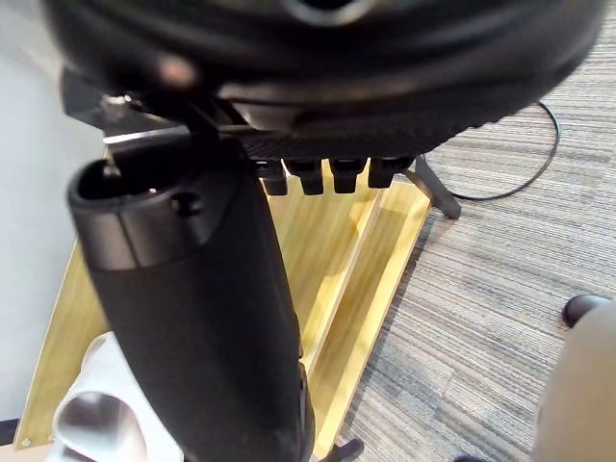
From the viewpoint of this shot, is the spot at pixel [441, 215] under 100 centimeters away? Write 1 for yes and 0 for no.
1
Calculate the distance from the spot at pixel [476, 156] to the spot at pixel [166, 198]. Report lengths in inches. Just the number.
25.1
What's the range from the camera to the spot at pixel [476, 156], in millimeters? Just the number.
559
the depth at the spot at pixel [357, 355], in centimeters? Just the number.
52.6
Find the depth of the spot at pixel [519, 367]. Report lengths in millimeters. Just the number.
459
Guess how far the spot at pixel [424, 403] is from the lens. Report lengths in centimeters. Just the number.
53.0
